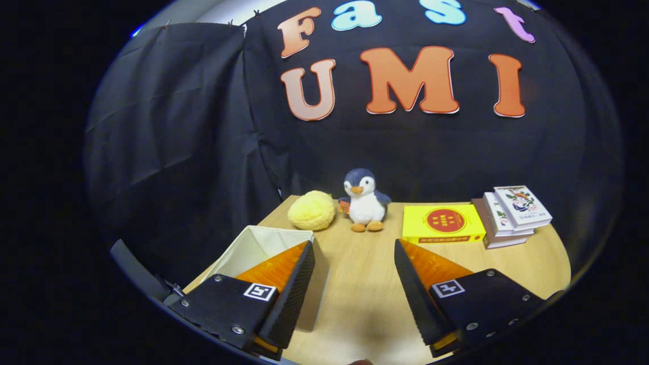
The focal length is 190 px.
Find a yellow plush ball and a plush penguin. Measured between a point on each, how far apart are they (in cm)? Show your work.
Yellow plush ball: at (311, 210), depth ≈ 59.2 cm
Plush penguin: at (365, 200), depth ≈ 59.7 cm
Difference in the image plane ≈ 18.1 cm
Depth difference = 59.7 − 59.2 = 0.5 cm
Straight-line distance = √(difference in the image plane² + depth difference²) = √(18.1² + 0.5²) = 18.1 cm
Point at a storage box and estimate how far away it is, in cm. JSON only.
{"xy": [260, 243], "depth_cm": 41.7}
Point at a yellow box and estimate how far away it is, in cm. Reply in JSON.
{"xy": [443, 223], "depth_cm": 52.1}
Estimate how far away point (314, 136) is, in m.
0.91
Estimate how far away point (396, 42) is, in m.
0.56
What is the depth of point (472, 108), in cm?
56.9
